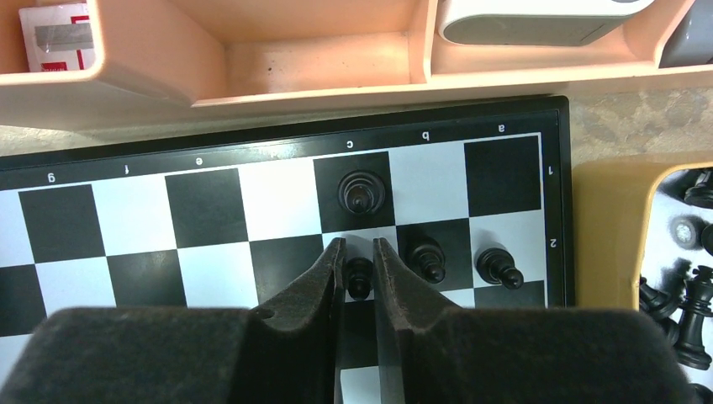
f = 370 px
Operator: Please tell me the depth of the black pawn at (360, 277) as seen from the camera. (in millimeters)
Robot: Approximately 151 millimeters.
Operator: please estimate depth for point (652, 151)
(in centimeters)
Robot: Close to 16.9 centimeters.
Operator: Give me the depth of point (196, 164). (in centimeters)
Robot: About 15.1 centimeters.
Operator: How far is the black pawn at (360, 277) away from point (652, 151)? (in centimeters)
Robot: roughly 14.8 centimeters
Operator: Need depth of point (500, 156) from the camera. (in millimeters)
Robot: Roughly 152 millimeters from the viewpoint.
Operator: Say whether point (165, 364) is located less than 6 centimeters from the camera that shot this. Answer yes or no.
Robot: yes
